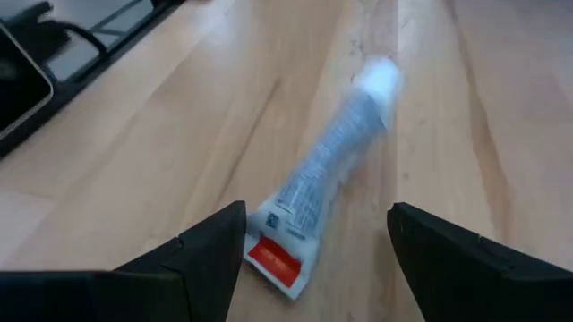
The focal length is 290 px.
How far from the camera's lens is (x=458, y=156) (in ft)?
0.458

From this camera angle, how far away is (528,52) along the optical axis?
201mm

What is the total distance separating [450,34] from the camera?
0.219m

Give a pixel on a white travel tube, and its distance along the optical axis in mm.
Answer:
(327,174), 117 mm

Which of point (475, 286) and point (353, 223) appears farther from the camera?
point (353, 223)

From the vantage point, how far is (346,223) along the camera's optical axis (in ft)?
0.385

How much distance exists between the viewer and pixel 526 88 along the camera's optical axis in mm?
174

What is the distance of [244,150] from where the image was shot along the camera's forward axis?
5.66 inches

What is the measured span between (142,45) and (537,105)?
258 mm

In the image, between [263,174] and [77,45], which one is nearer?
[263,174]

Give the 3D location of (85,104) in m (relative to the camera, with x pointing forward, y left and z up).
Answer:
(0.169, 0.118, 0.035)

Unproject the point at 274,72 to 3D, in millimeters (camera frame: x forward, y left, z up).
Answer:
(187, 10, 58)

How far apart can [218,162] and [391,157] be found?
0.270 ft

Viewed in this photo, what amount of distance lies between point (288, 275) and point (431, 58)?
17.6 centimetres

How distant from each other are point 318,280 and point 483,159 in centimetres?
9.9

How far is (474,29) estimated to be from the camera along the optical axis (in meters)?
0.225

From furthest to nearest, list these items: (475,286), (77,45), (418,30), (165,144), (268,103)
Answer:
(418,30), (77,45), (268,103), (165,144), (475,286)

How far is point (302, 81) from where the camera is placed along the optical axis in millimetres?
181
